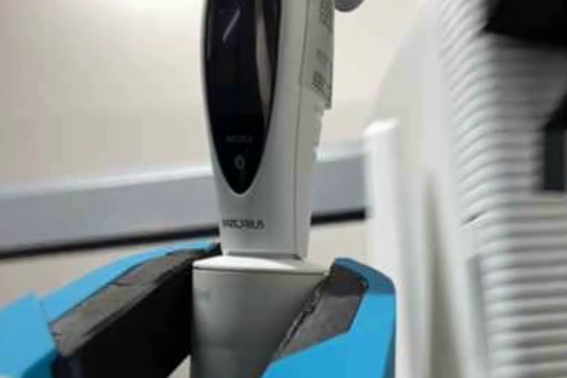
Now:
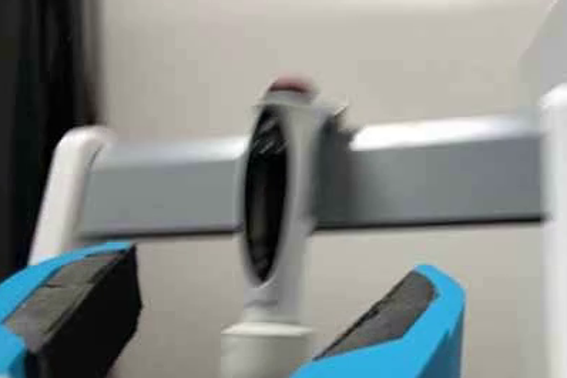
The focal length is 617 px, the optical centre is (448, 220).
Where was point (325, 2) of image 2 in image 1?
[186, 98]
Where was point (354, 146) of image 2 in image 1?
hidden
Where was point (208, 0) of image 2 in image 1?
[65, 98]
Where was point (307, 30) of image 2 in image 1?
[168, 123]
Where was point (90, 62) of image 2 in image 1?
out of view
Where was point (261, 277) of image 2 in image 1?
moved
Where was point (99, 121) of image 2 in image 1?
out of view
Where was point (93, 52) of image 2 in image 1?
out of view
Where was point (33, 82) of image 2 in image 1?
out of view
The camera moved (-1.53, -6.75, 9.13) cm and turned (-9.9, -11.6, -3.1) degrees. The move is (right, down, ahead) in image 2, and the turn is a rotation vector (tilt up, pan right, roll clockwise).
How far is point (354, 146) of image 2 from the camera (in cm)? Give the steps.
Match in image 1: hidden, so can't triangulate
Depth: about 30.3 cm
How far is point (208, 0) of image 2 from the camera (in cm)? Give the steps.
Match in image 1: (65, 98)
Lens distortion: too large to triangulate
Depth: about 103.5 cm
